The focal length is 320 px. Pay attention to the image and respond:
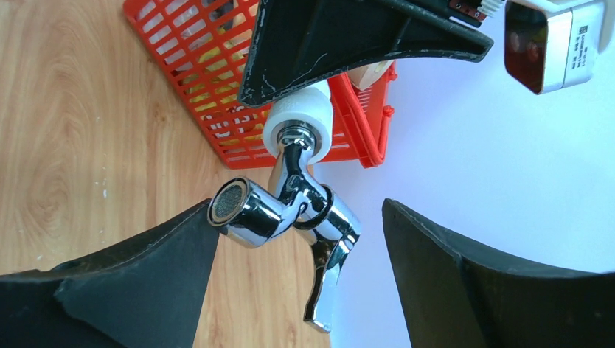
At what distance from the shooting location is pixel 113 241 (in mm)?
319

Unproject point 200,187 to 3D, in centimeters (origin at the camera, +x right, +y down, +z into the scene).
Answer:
(-14.9, 1.9, 43.9)

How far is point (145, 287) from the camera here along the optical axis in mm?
83

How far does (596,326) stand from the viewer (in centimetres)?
4.7

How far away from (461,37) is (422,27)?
1.6 cm

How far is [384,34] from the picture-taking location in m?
0.14

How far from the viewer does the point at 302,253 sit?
65.4 cm

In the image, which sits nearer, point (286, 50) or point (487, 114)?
point (286, 50)

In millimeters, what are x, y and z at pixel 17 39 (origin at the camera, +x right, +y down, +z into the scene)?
(-261, -121, 278)

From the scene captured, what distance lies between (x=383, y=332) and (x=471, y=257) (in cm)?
67.5

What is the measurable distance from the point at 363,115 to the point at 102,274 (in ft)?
0.99

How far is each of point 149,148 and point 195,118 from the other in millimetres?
83

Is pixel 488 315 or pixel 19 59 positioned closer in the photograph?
pixel 488 315

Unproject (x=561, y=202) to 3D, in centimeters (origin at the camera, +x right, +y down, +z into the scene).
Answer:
(45.8, 5.1, 57.0)

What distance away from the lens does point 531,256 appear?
0.58m

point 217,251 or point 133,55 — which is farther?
point 217,251

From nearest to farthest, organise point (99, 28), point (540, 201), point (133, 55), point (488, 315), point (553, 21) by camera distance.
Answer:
point (488, 315)
point (553, 21)
point (99, 28)
point (133, 55)
point (540, 201)

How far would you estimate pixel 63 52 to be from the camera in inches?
12.18

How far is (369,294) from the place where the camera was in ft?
2.28

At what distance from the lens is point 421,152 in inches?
27.47

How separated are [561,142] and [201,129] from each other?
25.07 inches

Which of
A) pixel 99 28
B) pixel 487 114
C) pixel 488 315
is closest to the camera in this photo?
pixel 488 315

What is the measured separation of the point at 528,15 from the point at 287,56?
122mm
